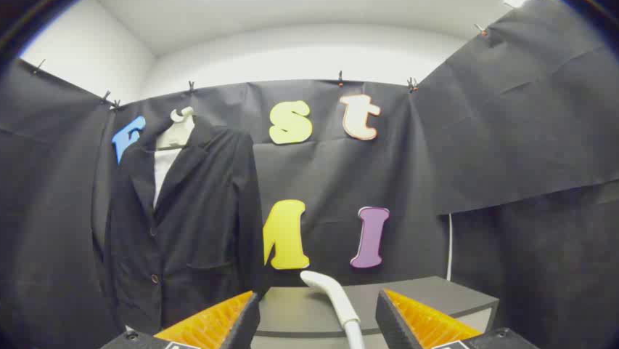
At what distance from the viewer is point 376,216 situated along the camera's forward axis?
0.989 m

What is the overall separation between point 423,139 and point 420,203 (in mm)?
356

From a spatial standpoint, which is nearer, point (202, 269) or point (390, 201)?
point (202, 269)

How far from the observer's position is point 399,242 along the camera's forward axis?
952 millimetres

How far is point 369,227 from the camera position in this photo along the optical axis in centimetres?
97.6

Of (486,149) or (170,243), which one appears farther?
(486,149)

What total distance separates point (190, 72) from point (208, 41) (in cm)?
45.0

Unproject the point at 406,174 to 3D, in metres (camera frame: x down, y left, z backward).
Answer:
(-0.011, -0.450, -1.023)

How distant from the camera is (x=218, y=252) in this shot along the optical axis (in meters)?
0.425

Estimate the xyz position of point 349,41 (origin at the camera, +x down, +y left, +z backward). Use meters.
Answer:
(-1.054, -0.251, -1.331)

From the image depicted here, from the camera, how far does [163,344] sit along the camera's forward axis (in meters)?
0.053

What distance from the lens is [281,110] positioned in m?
1.100

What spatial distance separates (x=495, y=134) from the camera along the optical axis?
58.5 cm

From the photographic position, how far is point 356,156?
3.397ft

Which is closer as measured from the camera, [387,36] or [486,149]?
[486,149]

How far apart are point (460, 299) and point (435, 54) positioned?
1724mm

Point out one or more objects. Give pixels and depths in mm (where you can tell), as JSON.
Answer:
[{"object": "grey cabinet", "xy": [452, 297], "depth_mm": 366}, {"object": "pale hanger", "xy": [178, 132]}, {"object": "black jacket", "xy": [191, 228], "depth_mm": 440}]

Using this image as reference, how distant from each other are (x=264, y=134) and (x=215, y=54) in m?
0.966
